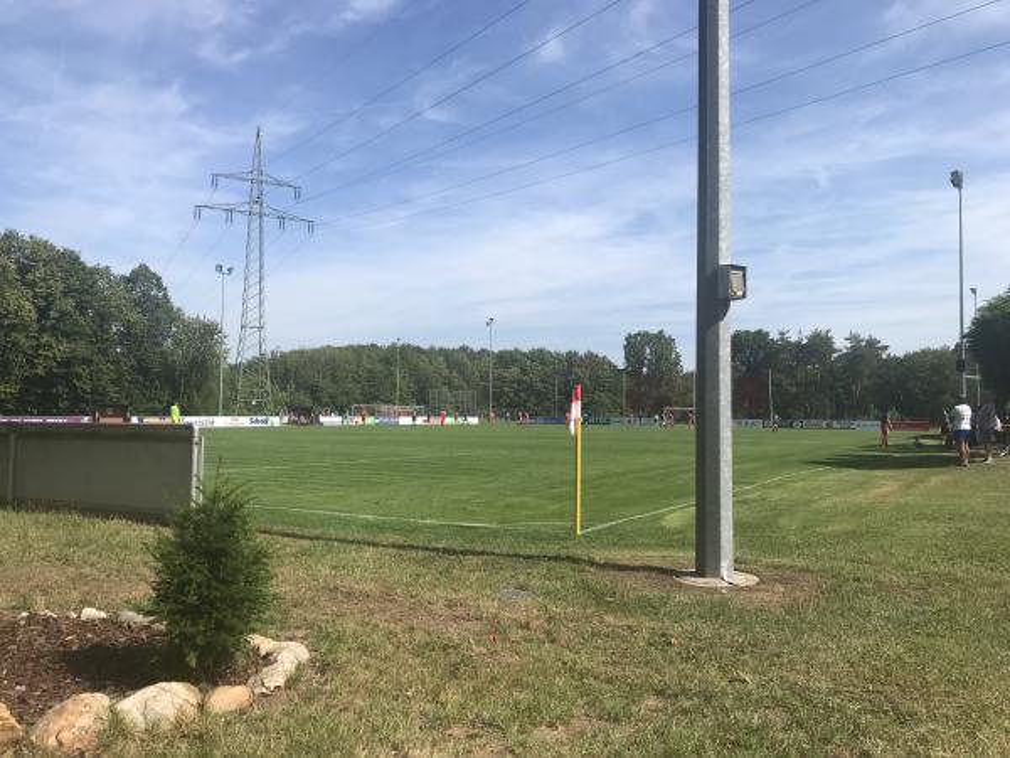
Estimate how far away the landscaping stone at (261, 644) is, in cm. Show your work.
Opposite edges: (247, 643), (277, 643)
Real span ≈ 19.6 cm
Span in pixels = 277 − 247 = 30 px
Focal length ≈ 900 px
Depth = focal length × real span ÷ span in pixels = 900 × 19.6 ÷ 30 = 588.0 cm
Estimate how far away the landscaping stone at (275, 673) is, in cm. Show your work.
Opposite edges: (254, 692), (296, 658)
Real span ≈ 32.9 cm
Span in pixels = √((296 − 254)² + (692 − 658)²) = 54 px
Depth = focal length × real span ÷ span in pixels = 900 × 32.9 ÷ 54 = 548.3 cm
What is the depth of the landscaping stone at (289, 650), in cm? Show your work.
Opposite edges: (273, 652), (310, 658)
Real span ≈ 24.0 cm
Span in pixels = √((310 − 273)² + (658 − 652)²) = 37 px
Depth = focal length × real span ÷ span in pixels = 900 × 24.0 ÷ 37 = 583.8 cm
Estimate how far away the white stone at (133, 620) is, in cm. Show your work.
Opposite edges: (116, 614), (154, 625)
Real span ≈ 28.7 cm
Span in pixels = √((154 − 116)² + (625 − 614)²) = 40 px
Depth = focal length × real span ÷ span in pixels = 900 × 28.7 ÷ 40 = 645.8 cm
